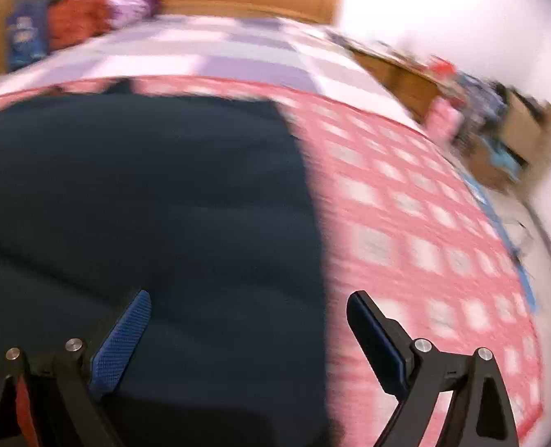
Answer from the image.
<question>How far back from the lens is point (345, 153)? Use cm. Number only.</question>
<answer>33.3</answer>
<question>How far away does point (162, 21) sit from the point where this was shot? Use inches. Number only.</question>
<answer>41.2</answer>
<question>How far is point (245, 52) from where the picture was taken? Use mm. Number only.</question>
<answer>651</answer>
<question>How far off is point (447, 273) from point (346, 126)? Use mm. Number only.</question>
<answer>292</answer>
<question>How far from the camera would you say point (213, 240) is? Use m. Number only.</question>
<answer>0.161</answer>
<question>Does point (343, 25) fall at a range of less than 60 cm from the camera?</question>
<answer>nope</answer>
